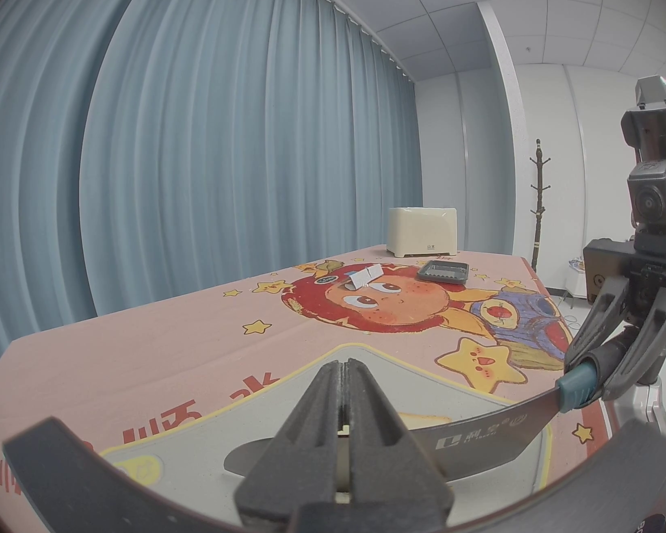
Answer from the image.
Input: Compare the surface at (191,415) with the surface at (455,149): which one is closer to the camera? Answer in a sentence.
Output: From the camera's viewpoint, the closer of the surface at (191,415) and the surface at (455,149) is the surface at (191,415).
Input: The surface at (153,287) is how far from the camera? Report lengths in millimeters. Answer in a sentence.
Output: Relative to the camera, the surface at (153,287) sits at a depth of 671 mm.
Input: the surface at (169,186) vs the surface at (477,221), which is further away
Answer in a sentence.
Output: Looking at the surface at (169,186) and the surface at (477,221), the one further back is the surface at (477,221).
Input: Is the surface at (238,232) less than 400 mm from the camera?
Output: No.
